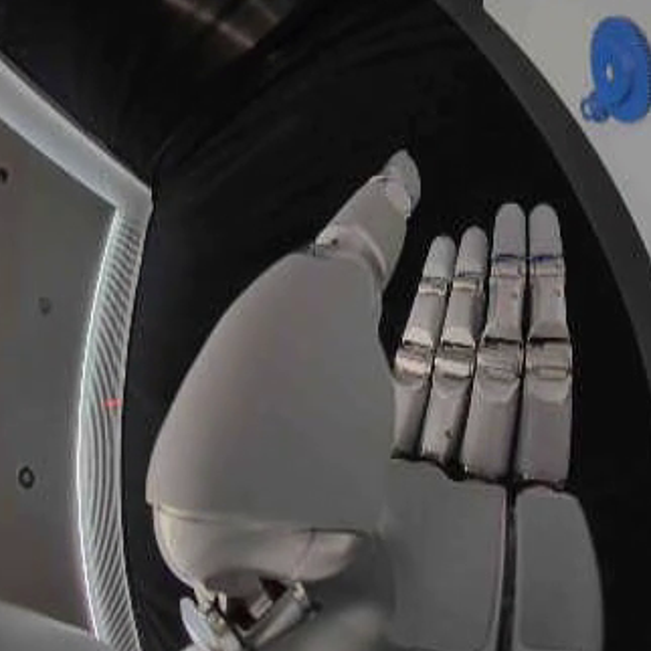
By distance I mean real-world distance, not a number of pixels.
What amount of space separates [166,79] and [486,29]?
1330mm

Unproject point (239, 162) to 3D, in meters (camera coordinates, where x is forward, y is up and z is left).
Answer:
(1.020, 0.529, 0.367)

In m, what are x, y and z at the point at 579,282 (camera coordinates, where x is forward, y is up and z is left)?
(0.357, 0.055, -0.464)

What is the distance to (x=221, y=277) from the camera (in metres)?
0.938

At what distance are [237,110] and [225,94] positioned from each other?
90mm

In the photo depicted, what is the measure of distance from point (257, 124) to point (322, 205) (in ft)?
1.780

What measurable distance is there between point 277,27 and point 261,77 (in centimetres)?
20.8

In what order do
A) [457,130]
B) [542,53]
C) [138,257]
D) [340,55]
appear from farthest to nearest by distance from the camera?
[138,257], [340,55], [457,130], [542,53]

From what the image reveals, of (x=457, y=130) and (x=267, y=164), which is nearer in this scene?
(x=457, y=130)

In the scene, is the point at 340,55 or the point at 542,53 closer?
the point at 542,53

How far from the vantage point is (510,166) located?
0.505 m

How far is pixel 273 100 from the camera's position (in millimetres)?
1002

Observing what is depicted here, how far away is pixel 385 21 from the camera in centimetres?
80.3

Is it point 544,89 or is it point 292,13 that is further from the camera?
point 292,13

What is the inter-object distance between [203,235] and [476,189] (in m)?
1.000

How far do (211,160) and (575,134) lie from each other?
133.9 cm

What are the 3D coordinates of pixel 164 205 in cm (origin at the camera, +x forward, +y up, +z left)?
(129.6, 50.2, 89.1)

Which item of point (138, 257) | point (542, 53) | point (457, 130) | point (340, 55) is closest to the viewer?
point (542, 53)

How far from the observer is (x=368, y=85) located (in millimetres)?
779

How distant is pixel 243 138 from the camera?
1.045 metres

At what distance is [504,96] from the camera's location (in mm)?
513

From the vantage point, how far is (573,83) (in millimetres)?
134

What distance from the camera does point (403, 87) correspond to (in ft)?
2.346
